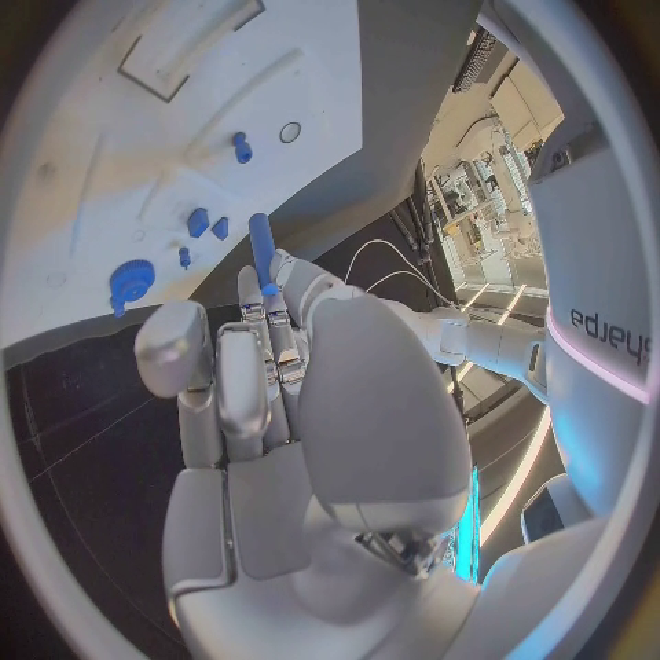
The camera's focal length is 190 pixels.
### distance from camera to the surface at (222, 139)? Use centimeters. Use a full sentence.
In this image, the depth of the surface at (222, 139) is roughly 11.0 cm.

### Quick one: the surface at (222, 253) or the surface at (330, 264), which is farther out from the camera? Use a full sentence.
Comparing the surface at (222, 253) and the surface at (330, 264), the more distant object is the surface at (330, 264).

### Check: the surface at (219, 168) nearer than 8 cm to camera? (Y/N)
N

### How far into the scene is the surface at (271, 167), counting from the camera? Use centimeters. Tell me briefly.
The surface at (271, 167) sits 17.4 cm from the camera.

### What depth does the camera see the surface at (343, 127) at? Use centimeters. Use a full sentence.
The camera sees the surface at (343, 127) at a depth of 16.8 cm.

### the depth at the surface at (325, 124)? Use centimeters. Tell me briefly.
The surface at (325, 124) is at a depth of 15.4 cm.

